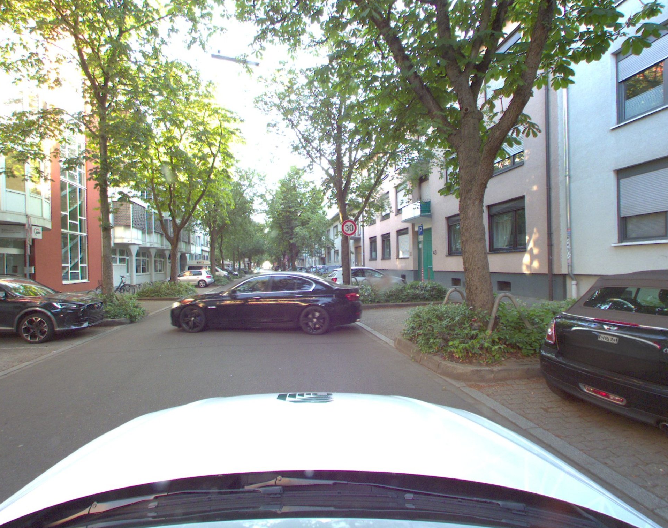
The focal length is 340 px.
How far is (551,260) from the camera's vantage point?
11.4 m

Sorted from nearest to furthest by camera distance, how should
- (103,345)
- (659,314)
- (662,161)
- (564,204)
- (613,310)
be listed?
(659,314) → (613,310) → (103,345) → (662,161) → (564,204)

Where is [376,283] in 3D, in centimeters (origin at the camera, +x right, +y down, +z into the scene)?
(168, 81, 1425)

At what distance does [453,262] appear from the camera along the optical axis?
670 inches

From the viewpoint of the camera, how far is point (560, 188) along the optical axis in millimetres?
11118

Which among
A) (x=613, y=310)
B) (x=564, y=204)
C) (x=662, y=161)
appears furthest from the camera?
(x=564, y=204)

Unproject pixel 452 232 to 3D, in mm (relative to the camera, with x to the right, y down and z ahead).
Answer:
(5802, -1583, 17734)

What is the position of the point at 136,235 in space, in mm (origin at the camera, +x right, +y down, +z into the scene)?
(-14755, -2103, 23697)

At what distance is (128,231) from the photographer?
22703 millimetres

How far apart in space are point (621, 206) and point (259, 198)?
27045mm

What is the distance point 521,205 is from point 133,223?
23463 millimetres

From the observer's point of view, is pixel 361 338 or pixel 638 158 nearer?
pixel 361 338

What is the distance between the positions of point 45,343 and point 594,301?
9756 mm

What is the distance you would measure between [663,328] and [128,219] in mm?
26150

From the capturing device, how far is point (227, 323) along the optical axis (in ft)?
26.0

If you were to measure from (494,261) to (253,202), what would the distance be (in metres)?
22.2

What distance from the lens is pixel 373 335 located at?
7.58 metres

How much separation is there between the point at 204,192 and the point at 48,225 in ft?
23.0

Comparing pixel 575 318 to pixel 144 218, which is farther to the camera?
pixel 144 218

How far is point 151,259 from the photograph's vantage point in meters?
30.2

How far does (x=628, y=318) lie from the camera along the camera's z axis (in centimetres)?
325

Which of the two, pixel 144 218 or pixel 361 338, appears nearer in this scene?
pixel 361 338

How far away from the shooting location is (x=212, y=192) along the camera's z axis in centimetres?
1564
